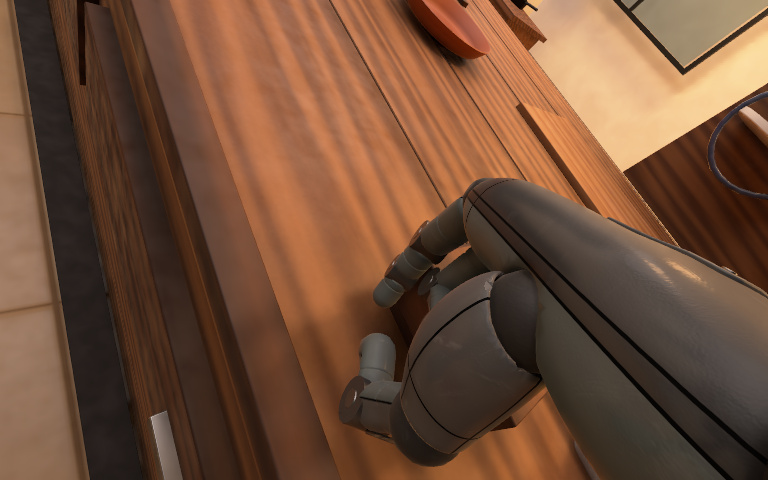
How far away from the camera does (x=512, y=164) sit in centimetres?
64.2

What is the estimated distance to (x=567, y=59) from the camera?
4.49 m

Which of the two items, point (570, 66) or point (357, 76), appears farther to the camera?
point (570, 66)

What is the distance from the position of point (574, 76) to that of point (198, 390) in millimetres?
5416

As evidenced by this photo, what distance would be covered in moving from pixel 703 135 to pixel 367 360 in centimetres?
144.9

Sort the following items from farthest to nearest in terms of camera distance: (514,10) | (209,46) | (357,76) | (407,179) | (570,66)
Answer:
(570,66), (514,10), (357,76), (407,179), (209,46)

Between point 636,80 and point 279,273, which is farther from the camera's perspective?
point 636,80

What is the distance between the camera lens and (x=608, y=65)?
4.18 meters

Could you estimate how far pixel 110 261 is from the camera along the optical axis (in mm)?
779

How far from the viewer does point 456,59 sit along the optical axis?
0.78 m

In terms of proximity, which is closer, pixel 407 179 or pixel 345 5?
pixel 407 179

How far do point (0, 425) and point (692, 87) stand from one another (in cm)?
543.9

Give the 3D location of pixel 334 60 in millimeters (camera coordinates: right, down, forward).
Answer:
(-66, -238, 454)

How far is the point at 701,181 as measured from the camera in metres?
1.11

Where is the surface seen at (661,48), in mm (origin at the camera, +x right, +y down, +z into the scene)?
(2967, -2048, 3663)

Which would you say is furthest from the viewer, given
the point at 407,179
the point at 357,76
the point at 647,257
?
the point at 357,76

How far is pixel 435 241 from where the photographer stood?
0.573 ft

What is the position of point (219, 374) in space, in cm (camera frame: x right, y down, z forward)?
(-13.9, 11.4, 29.0)

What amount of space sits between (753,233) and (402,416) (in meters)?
1.46

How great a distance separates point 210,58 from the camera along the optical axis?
322 mm

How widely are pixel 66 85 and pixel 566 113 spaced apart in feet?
5.49

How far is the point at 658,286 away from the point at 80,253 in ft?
3.72

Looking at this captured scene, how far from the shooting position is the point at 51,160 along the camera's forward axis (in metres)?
0.92
